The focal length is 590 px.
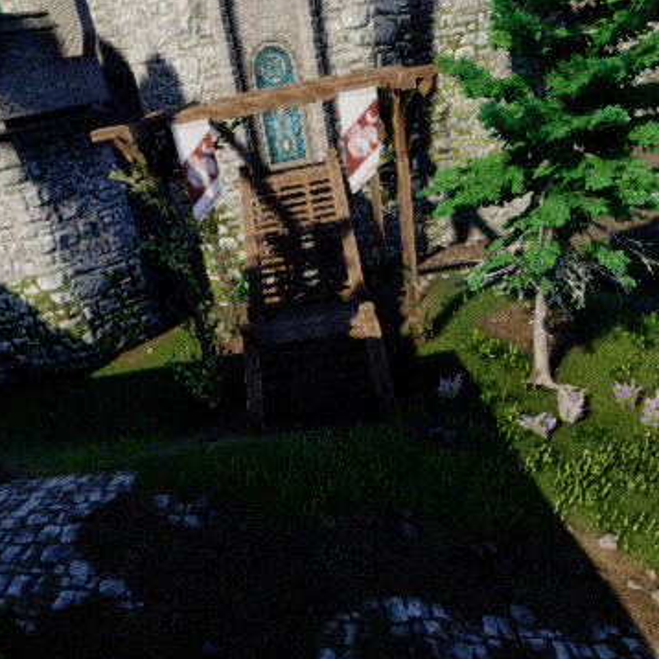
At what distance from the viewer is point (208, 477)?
31.7 feet

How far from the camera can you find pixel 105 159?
2235 cm

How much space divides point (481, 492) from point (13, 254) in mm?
17845

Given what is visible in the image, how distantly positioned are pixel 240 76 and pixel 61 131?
21.5 ft

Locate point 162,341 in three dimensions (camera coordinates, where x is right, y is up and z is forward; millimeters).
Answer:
(-6680, -641, 23462)

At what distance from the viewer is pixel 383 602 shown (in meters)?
7.74

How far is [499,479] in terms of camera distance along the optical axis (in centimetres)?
1050

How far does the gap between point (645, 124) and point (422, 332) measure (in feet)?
21.3

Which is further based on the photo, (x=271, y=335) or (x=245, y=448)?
(x=271, y=335)

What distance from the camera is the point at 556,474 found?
35.5 ft

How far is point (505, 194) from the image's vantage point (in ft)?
45.0

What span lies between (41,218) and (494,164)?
579 inches

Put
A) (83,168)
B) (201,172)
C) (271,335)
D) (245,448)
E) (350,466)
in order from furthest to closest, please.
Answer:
1. (83,168)
2. (271,335)
3. (201,172)
4. (245,448)
5. (350,466)

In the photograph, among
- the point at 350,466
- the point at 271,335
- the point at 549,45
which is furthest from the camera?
the point at 271,335

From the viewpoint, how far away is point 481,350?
1537 cm

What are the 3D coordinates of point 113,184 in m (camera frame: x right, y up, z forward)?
(-8.02, 5.09, 22.58)

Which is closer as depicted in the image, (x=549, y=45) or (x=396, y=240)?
(x=549, y=45)

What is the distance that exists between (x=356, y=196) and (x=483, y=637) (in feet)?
64.0

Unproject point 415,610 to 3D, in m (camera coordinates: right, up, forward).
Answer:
(1.19, -3.94, 7.72)

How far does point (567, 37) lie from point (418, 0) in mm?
15063

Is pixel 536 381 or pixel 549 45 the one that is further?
pixel 536 381

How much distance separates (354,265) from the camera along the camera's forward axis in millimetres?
17993

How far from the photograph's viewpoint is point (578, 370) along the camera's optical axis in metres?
15.1
